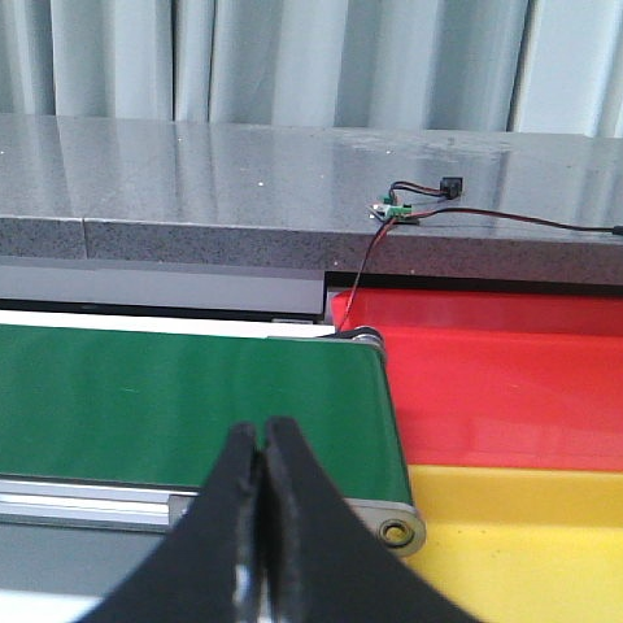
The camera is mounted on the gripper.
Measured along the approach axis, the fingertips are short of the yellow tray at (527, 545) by 18.6 centimeters.
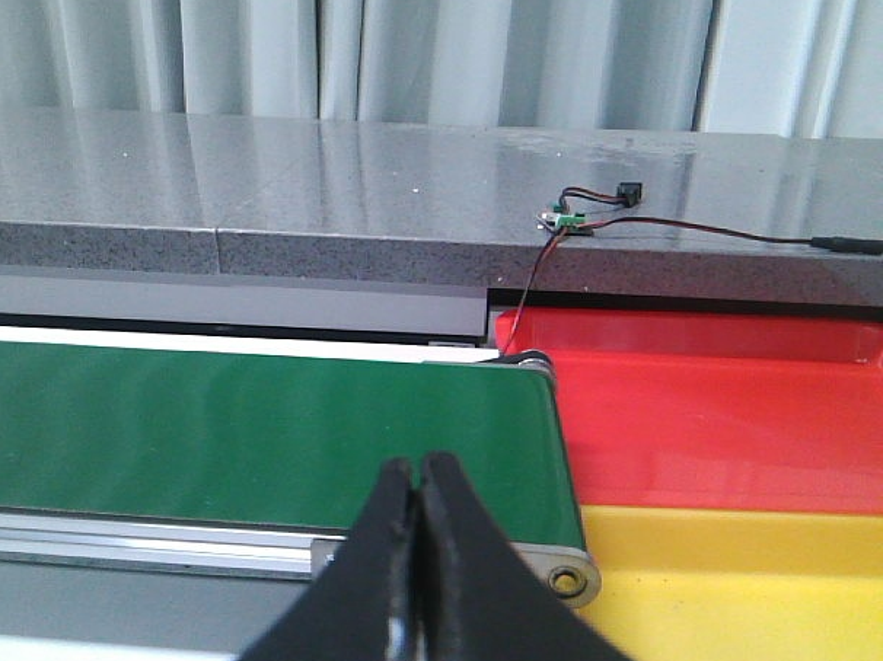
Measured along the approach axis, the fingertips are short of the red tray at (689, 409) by 36.4 centimeters.
